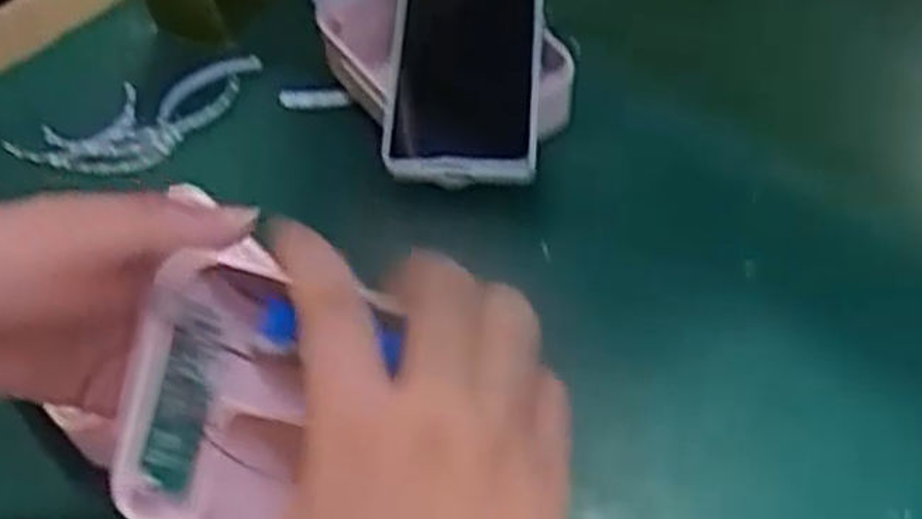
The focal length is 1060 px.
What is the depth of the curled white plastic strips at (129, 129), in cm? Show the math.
Endpoints: (32, 166), (258, 56)
Physical span ~ 15.0 cm
Apparent span = sqrt((258 - 32)**2 + (166 - 56)**2) = 251 px
Depth = focal length * physical span / apparent span = 1060 * 15.0 / 251 = 63.3 cm
